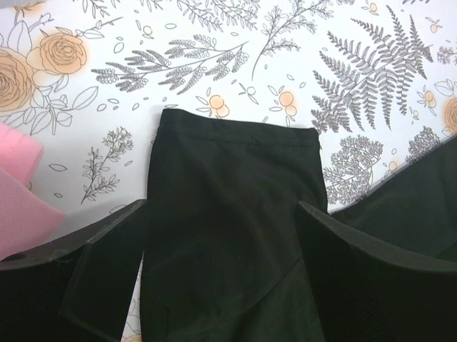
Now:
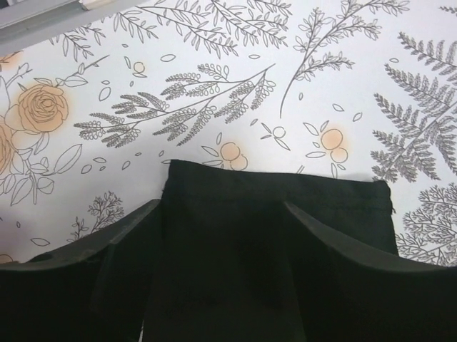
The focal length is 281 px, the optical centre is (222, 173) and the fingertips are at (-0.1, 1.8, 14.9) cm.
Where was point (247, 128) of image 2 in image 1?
[229, 86]
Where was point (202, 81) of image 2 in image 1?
[196, 47]
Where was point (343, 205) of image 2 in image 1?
[289, 144]
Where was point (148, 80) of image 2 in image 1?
[154, 41]
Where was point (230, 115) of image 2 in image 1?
[216, 75]
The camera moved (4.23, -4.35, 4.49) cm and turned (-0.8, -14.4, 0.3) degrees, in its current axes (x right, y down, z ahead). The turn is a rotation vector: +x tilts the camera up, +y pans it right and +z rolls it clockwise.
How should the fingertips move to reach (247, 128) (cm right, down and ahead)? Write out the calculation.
Same point in image 1: (229, 86)
Lens distortion: small
With the camera's turn undone = (229, 86) rotated by (0.8, 14.4, -0.3) degrees = (301, 78)
Parallax in x = 301 - 247 = 54 px
Pixels from centre = 301 - 222 = 79 px
Depth = (focal length * move right - pixels from centre * move ahead) / parallax = (281 * 4.23 - 79 * 4.49) / 54 = (1188.63 - 354.71) / 54 = 833.92 / 54 = 15.4 cm
Right of the camera = (x - centre x) * depth / focal length = (247 - 222) * 15.4 / 281 = 1.4 cm
Down from the camera = (y - centre y) * depth / focal length = (128 - 173) * 15.4 / 281 = -2.5 cm
Offset = (right, down, depth) - fingertips = (1.4, -2.5, 15.4) - (-0.1, 1.8, 14.9) = (1.5, -4.3, 0.5) cm
If I closed now, would that point be between the fingertips? no
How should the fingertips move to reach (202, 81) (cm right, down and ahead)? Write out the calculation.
Same point in image 1: (196, 47)
Lens distortion: small
With the camera's turn undone = (196, 47) rotated by (0.8, 14.4, -0.3) degrees = (266, 41)
Parallax in x = 266 - 202 = 64 px
Pixels from centre = 266 - 222 = 44 px
Depth = (focal length * move right - pixels from centre * move ahead) / parallax = (281 * 4.23 - 44 * 4.49) / 64 = (1188.63 - 197.56) / 64 = 991.07 / 64 = 15.5 cm
Right of the camera = (x - centre x) * depth / focal length = (202 - 222) * 15.5 / 281 = -1.1 cm
Down from the camera = (y - centre y) * depth / focal length = (81 - 173) * 15.5 / 281 = -5.1 cm
Offset = (right, down, depth) - fingertips = (-1.1, -5.1, 15.5) - (-0.1, 1.8, 14.9) = (-1.0, -6.9, 0.6) cm
If I closed now, would that point be between the fingertips? no
